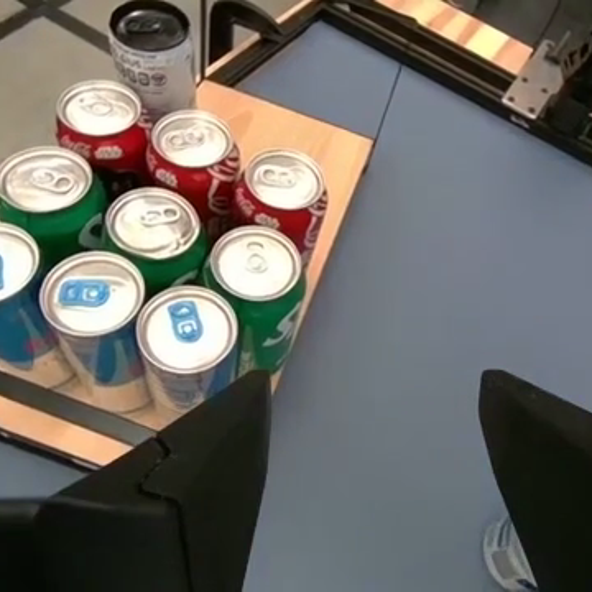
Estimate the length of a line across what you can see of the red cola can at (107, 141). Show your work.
Physical size ≈ 5.8 cm
Edges: (58, 141), (147, 141)
Size in the image = 147 − 58 = 89 px
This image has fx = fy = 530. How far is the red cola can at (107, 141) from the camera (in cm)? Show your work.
Distance from the camera = focal length × physical size / size in the image = 530 × 5.8 / 89 = 34.5 cm
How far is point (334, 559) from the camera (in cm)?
40.5
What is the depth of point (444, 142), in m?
0.669
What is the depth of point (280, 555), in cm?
40.0
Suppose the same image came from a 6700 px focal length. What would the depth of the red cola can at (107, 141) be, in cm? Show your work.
Distance from the camera = focal length × physical size / size in the image = 6700 × 5.8 / 89 = 436.6 cm
